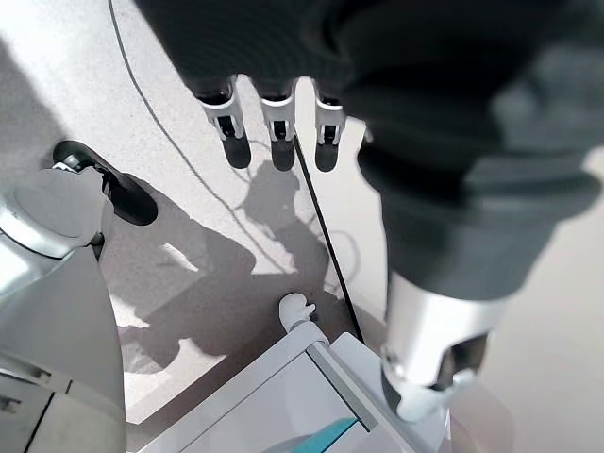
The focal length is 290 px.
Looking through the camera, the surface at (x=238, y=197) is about 72 cm away.
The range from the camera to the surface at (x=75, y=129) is 54 cm.
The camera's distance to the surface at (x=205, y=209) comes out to 69 cm.
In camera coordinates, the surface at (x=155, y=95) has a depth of 58 cm.
